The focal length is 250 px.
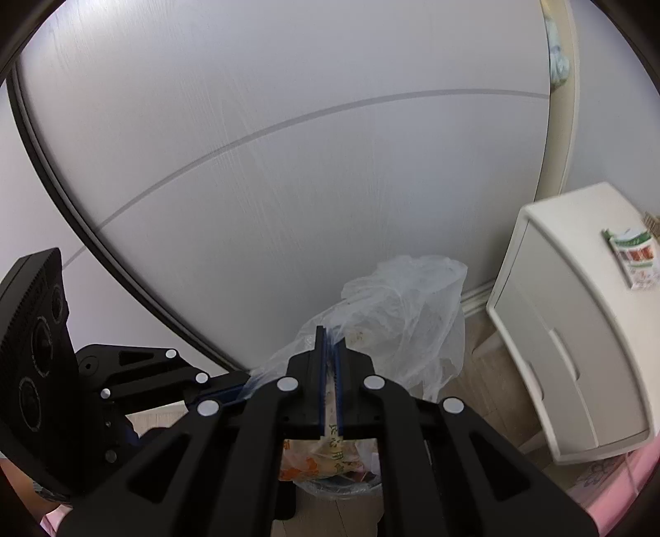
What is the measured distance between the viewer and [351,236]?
0.419 m

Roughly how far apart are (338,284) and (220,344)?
0.321 metres

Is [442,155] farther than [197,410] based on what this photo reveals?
Yes

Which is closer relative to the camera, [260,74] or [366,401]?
[366,401]

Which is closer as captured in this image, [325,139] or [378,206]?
[325,139]

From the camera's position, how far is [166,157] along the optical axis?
24.6cm

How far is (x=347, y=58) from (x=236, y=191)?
0.738 feet

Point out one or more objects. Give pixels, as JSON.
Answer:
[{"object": "white nightstand", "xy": [578, 331]}]

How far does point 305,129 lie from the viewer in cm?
27.6

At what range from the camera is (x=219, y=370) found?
60.4 centimetres

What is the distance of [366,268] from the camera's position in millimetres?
486

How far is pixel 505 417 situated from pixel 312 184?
76.4 centimetres

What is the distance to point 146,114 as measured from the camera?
19.8 cm

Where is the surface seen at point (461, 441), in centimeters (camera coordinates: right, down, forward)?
(3.7, 4.6, 5.1)

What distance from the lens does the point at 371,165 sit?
33.3cm

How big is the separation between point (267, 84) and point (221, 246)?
0.245 metres

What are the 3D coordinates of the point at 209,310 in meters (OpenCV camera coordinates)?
(-0.235, 0.072, 0.466)

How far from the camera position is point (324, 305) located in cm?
53.7
